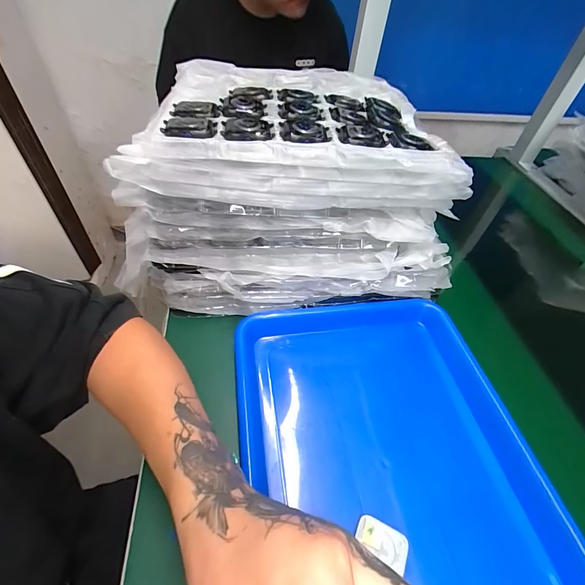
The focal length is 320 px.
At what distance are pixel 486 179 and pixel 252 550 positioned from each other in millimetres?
876

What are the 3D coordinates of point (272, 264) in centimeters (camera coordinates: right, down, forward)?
(-2.2, -3.2, 35.2)

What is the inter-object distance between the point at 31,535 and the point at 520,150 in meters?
0.991

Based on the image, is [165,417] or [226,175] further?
[226,175]

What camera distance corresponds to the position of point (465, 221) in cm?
84.7

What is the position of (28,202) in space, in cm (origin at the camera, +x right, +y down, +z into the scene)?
(-85.0, -28.8, 101.7)

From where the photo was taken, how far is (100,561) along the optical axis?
1.061ft

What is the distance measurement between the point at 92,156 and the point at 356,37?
1152mm

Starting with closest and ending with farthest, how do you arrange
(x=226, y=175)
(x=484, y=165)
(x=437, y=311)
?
(x=226, y=175) < (x=437, y=311) < (x=484, y=165)

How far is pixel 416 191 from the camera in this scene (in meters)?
0.309

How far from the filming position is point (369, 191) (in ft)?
1.010

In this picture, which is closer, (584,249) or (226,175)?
(226,175)

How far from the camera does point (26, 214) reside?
1.039 m

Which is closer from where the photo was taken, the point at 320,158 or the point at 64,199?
the point at 320,158

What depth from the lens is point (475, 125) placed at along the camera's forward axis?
3.982 ft

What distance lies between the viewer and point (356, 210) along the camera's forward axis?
324mm

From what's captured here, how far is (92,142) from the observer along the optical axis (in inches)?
47.40

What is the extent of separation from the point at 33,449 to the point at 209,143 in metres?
0.307

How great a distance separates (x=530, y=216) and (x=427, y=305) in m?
0.568

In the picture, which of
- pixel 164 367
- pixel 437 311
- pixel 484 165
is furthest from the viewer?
pixel 484 165

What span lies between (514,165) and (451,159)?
584 mm

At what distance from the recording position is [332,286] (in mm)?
363

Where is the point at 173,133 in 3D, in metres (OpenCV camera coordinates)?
(-0.106, -0.142, 0.282)
